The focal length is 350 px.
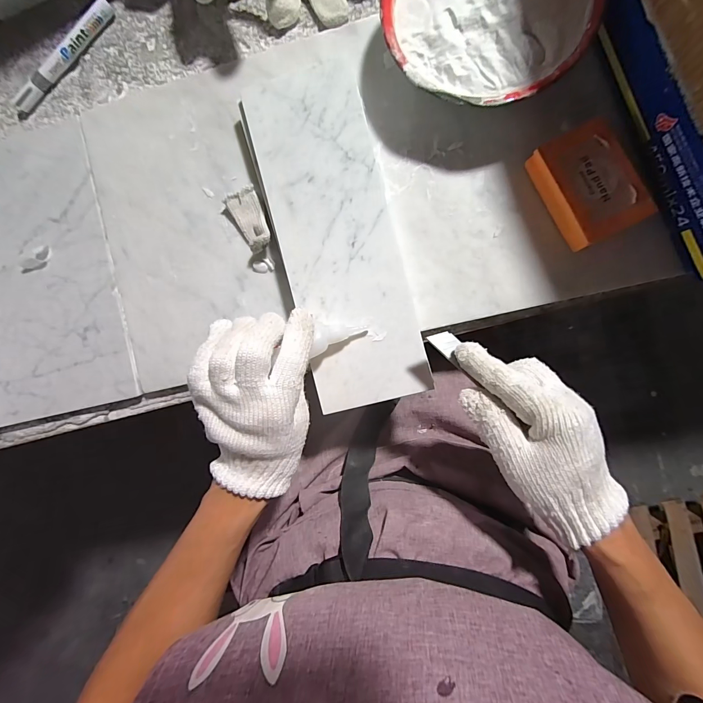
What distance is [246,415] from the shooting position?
9.85 inches

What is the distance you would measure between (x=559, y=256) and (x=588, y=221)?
0.123 feet

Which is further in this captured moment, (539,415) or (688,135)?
(688,135)

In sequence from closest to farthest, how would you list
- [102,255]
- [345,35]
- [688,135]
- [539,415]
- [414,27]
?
[539,415] → [688,135] → [414,27] → [345,35] → [102,255]

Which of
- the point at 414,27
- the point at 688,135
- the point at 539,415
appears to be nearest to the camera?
the point at 539,415

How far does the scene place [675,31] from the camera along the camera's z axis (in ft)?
0.765

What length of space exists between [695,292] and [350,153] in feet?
3.665

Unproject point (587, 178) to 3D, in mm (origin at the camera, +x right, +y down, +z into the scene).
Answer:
(195, -143, 289)

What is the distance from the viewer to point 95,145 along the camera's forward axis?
36.8 cm

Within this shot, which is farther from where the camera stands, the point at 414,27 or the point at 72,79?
the point at 72,79

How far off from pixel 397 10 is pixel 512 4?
91mm

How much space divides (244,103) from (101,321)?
0.858 feet

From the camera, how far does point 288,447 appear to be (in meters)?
0.272

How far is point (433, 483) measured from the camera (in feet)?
1.168

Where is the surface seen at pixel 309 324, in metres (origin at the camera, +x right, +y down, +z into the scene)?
(-0.033, -0.021, 0.275)

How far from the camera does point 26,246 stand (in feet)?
1.233

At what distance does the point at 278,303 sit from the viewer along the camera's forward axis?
350 mm

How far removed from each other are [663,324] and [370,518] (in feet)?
3.657

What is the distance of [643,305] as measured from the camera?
0.978 m

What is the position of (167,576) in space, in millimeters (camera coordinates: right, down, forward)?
(-145, 177, 276)

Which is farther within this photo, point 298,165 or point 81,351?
point 81,351

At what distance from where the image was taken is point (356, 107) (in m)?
0.307

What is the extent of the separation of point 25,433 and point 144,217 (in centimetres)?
28.3
